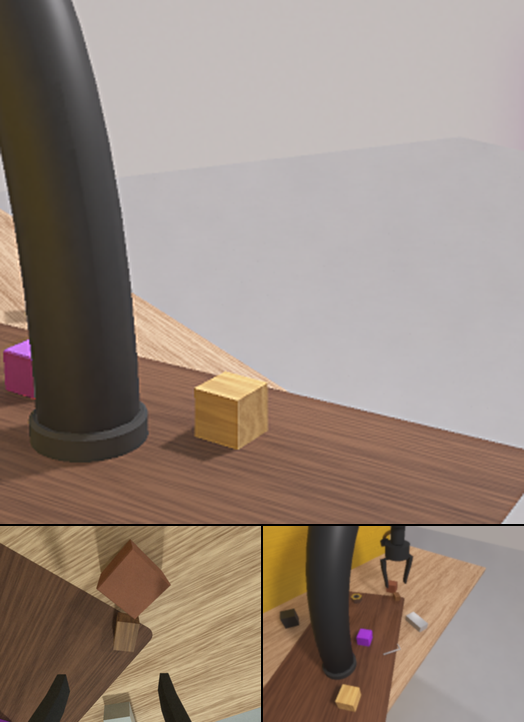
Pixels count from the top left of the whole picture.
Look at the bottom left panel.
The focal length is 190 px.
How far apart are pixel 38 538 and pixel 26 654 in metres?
0.131

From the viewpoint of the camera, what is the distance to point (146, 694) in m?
0.267

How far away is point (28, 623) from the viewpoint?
200mm

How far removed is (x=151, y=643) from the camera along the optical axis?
22.1 cm

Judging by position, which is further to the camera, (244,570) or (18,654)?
(18,654)

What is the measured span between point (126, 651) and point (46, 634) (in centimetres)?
9.1

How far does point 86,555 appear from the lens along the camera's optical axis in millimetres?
167

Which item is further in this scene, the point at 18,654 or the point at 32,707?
the point at 32,707

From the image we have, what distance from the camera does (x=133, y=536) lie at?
0.160 metres

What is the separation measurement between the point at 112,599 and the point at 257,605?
0.517 ft

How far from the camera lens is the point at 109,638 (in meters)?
0.214

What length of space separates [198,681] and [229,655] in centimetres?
5.3

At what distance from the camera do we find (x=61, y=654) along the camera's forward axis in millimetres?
223

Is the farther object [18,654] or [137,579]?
[18,654]

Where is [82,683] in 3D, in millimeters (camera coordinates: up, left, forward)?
(-78, 64, 249)

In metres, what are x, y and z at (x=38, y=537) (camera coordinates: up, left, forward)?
(0.072, 0.076, 0.158)

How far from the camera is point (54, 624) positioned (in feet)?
0.660
